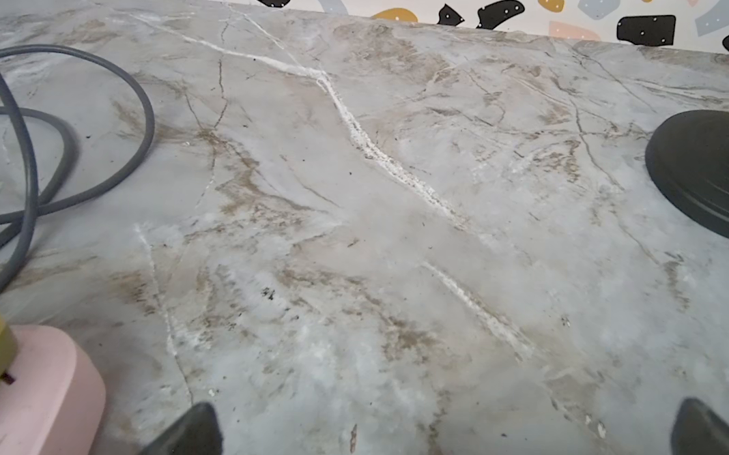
In terms of distance to the camera, which is greater: pixel (710, 205) or pixel (527, 389)? Reply in plain English.
Answer: Pixel (710, 205) is further away.
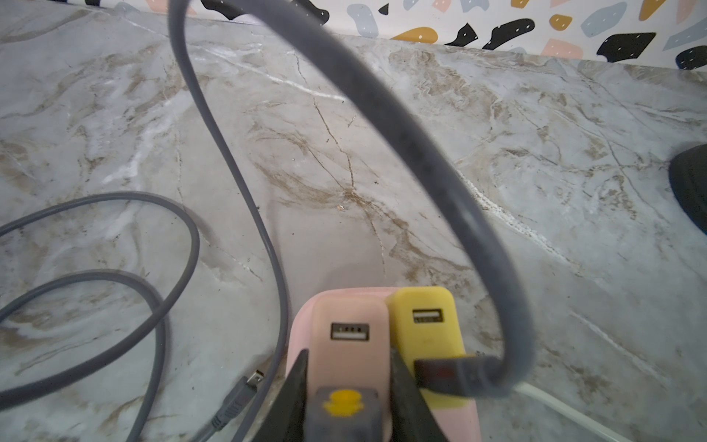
In terms of distance to the camera, which is greater: pixel (236, 145) or pixel (492, 428)? Reply in plain English.
Answer: Pixel (236, 145) is further away.
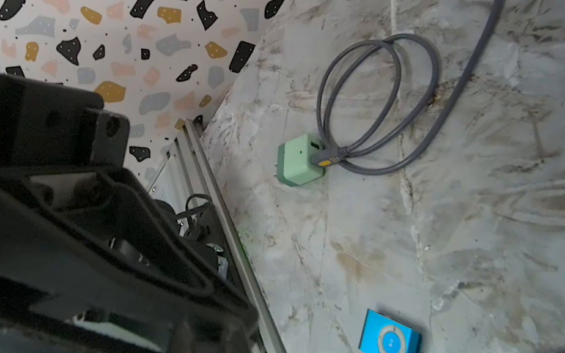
In terms of distance to the camera, which is greater: pixel (477, 306) or pixel (217, 159)? Reply in plain English.
Answer: Pixel (217, 159) is further away.
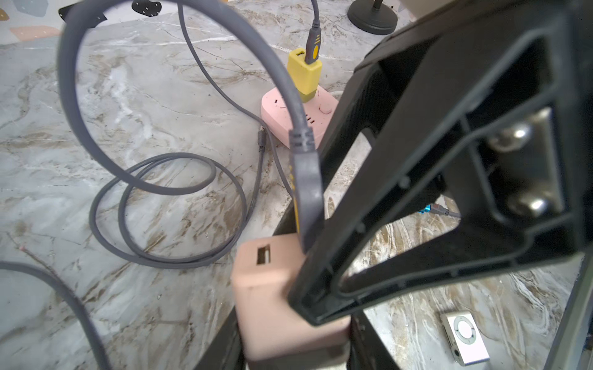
In terms of distance to the camera, which is greater: pixel (186, 52) or pixel (209, 169)? Reply in plain English.
Answer: Pixel (186, 52) is further away.
